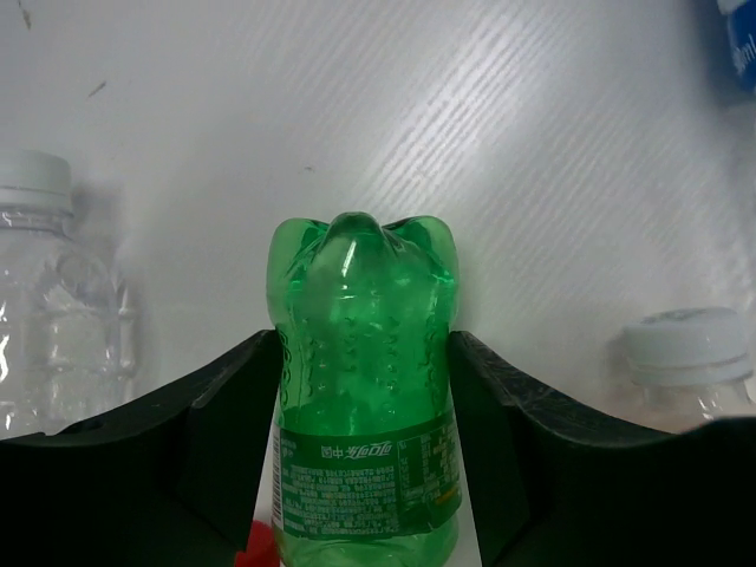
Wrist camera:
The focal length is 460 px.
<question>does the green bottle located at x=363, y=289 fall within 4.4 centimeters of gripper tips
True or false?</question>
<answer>True.</answer>
